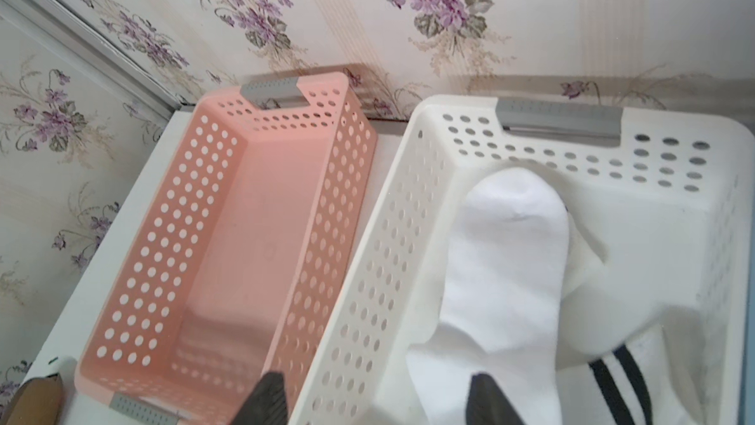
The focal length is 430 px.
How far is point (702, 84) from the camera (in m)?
0.304
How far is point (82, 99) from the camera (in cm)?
62.7
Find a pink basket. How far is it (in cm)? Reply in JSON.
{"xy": [222, 298], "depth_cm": 44.8}
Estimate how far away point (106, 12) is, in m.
0.550
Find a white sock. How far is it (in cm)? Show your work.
Pixel: (498, 330)
Opposite edges: (407, 353), (554, 352)
Size in the image = √((554 − 407)² + (353 − 352)²) = 147 px
Actual size ≈ 8.9 cm
Distance from the camera = focal length × actual size ÷ size in the image = 430 × 8.9 ÷ 147 = 26.0 cm
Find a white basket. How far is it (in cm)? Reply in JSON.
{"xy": [658, 195], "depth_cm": 30.2}
